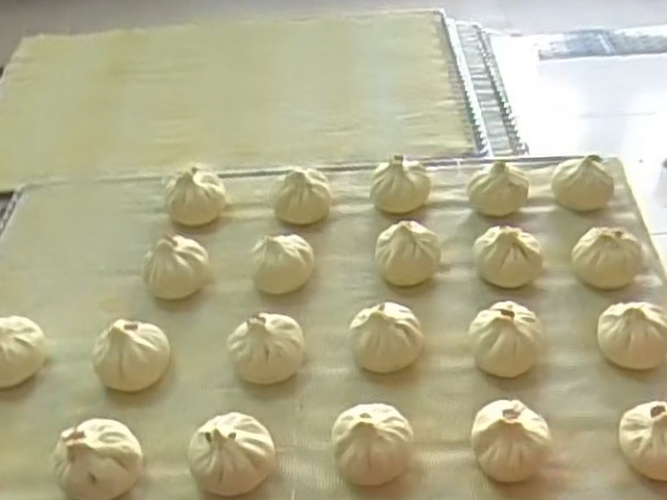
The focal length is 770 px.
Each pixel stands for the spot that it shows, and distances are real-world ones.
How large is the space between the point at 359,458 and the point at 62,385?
0.811ft

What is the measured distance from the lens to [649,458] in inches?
18.81

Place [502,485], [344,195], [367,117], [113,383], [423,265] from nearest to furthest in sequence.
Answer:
[502,485] < [113,383] < [423,265] < [344,195] < [367,117]

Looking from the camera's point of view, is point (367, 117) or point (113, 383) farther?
point (367, 117)

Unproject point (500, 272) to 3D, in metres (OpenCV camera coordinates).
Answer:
(0.140, 0.018, 0.631)

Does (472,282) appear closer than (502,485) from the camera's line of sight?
No

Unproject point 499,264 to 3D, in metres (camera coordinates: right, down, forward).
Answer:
(0.139, 0.012, 0.630)

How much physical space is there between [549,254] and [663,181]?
1658mm

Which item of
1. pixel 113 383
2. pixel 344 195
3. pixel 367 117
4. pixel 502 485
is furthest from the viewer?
pixel 367 117

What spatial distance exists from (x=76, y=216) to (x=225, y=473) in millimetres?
345

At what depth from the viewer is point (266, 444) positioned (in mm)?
509

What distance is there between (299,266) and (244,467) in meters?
0.188

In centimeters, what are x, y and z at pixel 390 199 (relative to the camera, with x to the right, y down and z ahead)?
(5.2, -4.5, 69.3)

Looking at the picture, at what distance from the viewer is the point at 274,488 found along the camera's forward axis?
51.1 centimetres

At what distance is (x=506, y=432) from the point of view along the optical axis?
48.7 cm

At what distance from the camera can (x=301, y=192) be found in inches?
27.22

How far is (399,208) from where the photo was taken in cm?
70.1

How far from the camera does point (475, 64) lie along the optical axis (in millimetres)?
1012

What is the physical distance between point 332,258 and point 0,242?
30.0 centimetres

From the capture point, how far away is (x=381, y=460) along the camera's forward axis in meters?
0.497

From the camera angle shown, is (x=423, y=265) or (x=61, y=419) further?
(x=423, y=265)

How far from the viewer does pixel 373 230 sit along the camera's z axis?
0.692m

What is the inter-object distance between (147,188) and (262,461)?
328 millimetres
